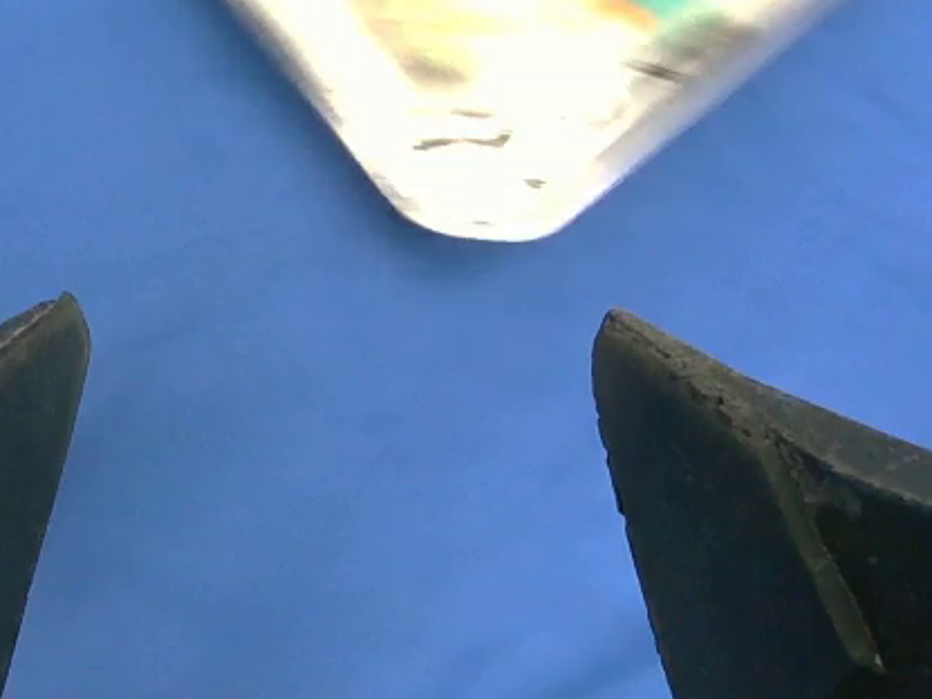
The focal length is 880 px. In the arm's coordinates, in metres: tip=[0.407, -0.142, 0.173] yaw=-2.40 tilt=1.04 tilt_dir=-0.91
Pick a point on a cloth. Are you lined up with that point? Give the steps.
Cloth: at (339, 538)
Where the gripper would land if lowered vertically: (278, 350)
Gap right in the image: about 0.021 m
Gap up in the image: about -0.063 m
Image right, in the arm's axes = (cos(yaw), sin(yaw)) = (cos(-2.40), sin(-2.40)) = (-0.737, -0.675)
Image up, in the arm's axes = (-sin(yaw), cos(yaw)) = (0.675, -0.737)
Move = gap right * image right + gap up * image up = 0.021 * (-0.737, -0.675) + (-0.063) * (0.675, -0.737) = (-0.058, 0.032) m
New position = tip + move = (0.407, -0.142) + (-0.058, 0.032) = (0.349, -0.110) m
Distance to move = sqrt((-0.058)^2 + 0.032^2) = 0.066 m
Lined up (within 0.02 m)? 0.066 >= 0.02, so no
